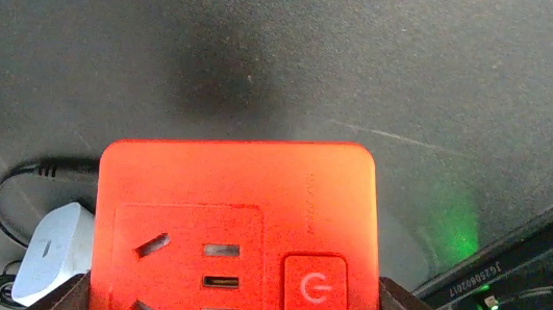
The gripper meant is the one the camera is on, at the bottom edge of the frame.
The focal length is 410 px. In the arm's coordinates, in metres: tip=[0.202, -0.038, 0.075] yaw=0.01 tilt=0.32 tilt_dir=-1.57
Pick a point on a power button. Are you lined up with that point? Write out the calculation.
Power button: at (315, 279)
Where the gripper would land: (231, 295)
Offset right in the image ~ 0.016 m
Offset up in the image ~ 0.017 m
Image right, in the arm's axes = (cos(yaw), sin(yaw)) = (cos(0.01), sin(0.01)) = (1.000, 0.010)
Image up, in the arm's axes = (-sin(yaw), cos(yaw)) = (-0.010, 1.000)
Move = offset right * image right + offset up * image up = 0.016 * (1.000, 0.010) + 0.017 * (-0.010, 1.000) = (0.016, 0.017) m
Goal = tip + move = (0.202, -0.038) + (0.016, 0.017) = (0.218, -0.021) m
Distance to move = sqrt(0.016**2 + 0.017**2) = 0.023 m
Lined up (within 0.02 m)? 0.023 >= 0.02, so no
